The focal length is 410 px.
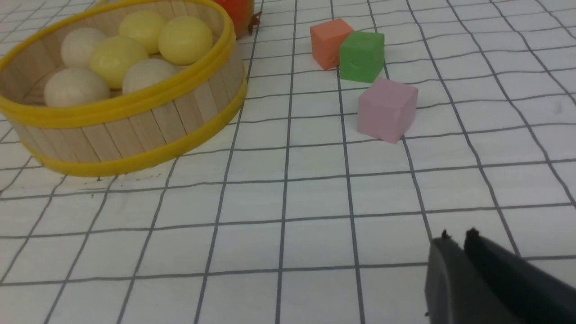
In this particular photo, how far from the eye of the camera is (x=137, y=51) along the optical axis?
397mm

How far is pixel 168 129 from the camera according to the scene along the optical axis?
339 mm

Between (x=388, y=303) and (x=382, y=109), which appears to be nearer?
(x=388, y=303)

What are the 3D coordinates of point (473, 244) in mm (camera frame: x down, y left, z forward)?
(19, -45, 106)

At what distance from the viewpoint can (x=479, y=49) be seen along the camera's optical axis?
16.26 inches

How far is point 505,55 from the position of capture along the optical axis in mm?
399

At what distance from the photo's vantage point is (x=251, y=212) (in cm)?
29.9

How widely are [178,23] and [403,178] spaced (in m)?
0.259

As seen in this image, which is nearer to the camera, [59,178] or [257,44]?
[59,178]

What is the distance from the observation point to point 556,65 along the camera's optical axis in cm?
37.4

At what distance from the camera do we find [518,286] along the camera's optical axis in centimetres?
9.0

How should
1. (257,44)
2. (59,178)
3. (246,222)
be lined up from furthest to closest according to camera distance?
(257,44), (59,178), (246,222)

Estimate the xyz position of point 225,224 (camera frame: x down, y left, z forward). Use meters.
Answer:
(0.040, 0.051, 0.294)

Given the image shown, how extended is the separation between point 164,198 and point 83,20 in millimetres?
261

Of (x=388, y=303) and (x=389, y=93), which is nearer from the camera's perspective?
(x=388, y=303)

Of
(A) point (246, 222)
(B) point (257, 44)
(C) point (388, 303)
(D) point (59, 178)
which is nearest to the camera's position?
(C) point (388, 303)

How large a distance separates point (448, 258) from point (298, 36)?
0.439 meters

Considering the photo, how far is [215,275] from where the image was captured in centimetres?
26.4

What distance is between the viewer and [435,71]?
1.307ft

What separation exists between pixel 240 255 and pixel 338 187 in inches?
3.48

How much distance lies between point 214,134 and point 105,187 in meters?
0.101

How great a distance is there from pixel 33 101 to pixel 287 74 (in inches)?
10.01

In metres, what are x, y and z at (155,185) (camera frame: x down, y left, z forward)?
(0.013, 0.115, 0.333)
